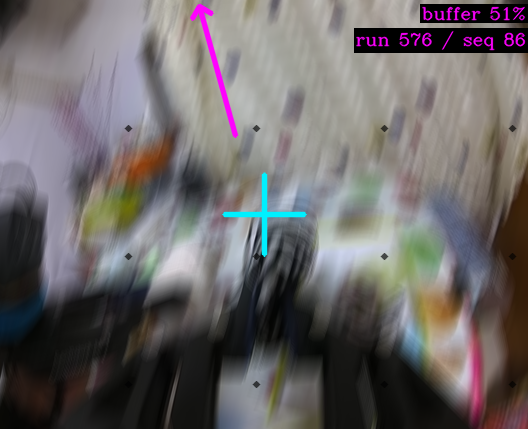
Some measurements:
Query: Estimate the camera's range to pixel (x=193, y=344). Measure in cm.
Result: 6.2
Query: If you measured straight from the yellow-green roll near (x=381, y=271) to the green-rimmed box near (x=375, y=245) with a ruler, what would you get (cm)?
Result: 11.7
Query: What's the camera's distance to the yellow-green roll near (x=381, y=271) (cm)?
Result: 21.8
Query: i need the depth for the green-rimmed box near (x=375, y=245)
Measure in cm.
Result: 32.2
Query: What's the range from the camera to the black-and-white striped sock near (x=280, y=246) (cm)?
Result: 10.4
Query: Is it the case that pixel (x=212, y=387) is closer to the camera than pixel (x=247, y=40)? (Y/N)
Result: Y
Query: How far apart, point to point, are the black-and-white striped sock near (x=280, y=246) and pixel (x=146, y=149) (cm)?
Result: 86.7
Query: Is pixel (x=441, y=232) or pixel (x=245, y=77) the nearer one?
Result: pixel (x=441, y=232)
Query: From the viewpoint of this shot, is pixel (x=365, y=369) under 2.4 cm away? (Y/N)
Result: N
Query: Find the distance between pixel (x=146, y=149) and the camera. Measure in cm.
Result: 76.3
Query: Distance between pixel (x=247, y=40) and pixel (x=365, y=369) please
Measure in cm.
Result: 79.1
